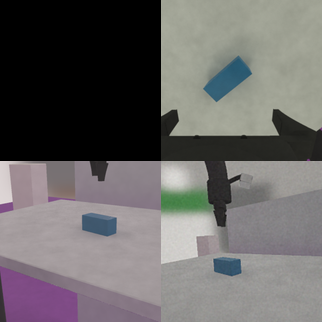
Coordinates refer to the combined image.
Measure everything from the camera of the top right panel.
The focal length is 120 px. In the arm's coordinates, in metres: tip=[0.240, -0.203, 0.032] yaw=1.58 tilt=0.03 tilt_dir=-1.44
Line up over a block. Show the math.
Block: pixel (227, 79)
Spot straight below the gripper: (230, 84)
Error right in the image: about -0.004 m
Error up in the image: about 0.010 m
Image right, in the arm's axes = (cos(yaw), sin(yaw)) = (cos(1.58), sin(1.58)) = (-0.009, 1.000)
Image up, in the arm's axes = (-sin(yaw), cos(yaw)) = (-1.000, -0.009)
Move = error right * image right + error up * image up = -0.004 * (-0.009, 1.000) + 0.010 * (-1.000, -0.009) = (-0.010, -0.004) m
Goal = tip + move = (0.240, -0.203) + (-0.010, -0.004) = (0.230, -0.207) m
Distance to move = sqrt((-0.010)^2 + (-0.004)^2) = 0.011 m
Lined up before moving (within 0.02 m)? 0.011 < 0.02, so yes
